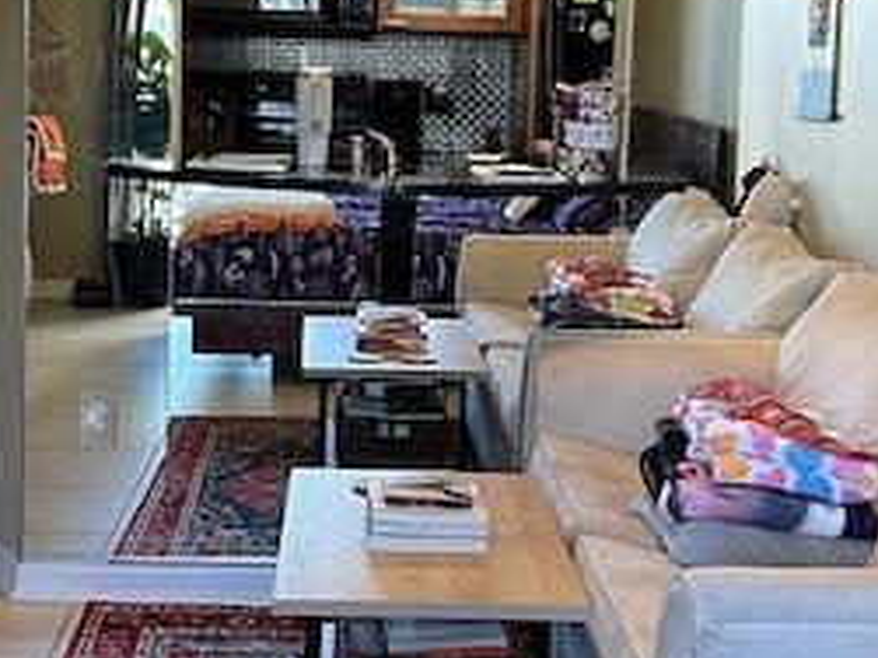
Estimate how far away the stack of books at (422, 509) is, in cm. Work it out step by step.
Endpoints: (365, 514), (487, 515)
Physical size ≈ 19.8 cm
Size in pixels = √((487 − 365)² + (515 − 514)²) = 122 px
Focal length ≈ 1690 px
Distance from the camera = focal length × physical size / size in pixels = 1690 × 19.8 / 122 = 274.3 cm
